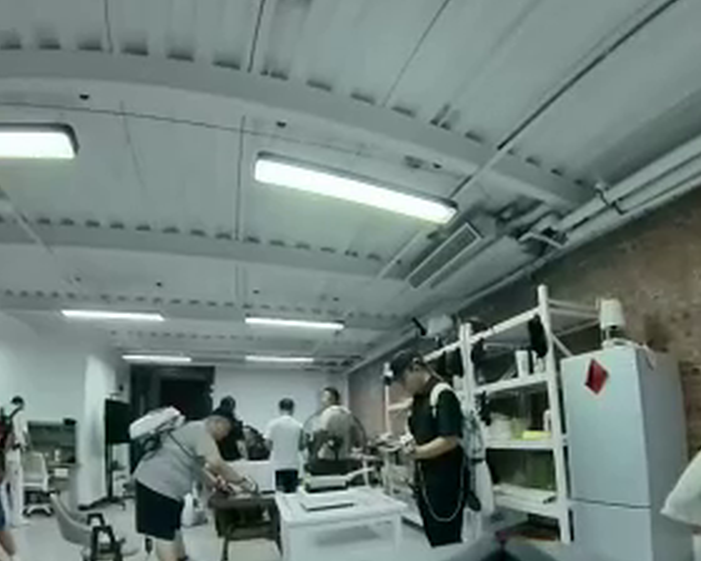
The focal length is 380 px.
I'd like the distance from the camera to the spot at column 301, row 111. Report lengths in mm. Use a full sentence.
From the viewpoint of this photo, the spot at column 301, row 111 is 1978 mm away.
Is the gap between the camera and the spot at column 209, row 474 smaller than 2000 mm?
No
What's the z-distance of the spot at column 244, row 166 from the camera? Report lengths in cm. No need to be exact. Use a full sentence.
From where the picture was taken, the spot at column 244, row 166 is about 274 cm away.
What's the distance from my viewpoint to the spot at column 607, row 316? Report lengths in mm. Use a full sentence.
The depth of the spot at column 607, row 316 is 1871 mm.
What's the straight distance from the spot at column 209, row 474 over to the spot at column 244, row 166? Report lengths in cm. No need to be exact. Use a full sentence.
distance from the spot at column 209, row 474 to the spot at column 244, row 166 is roughly 220 cm
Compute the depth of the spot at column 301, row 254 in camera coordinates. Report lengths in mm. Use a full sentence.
The spot at column 301, row 254 sits 3835 mm from the camera.
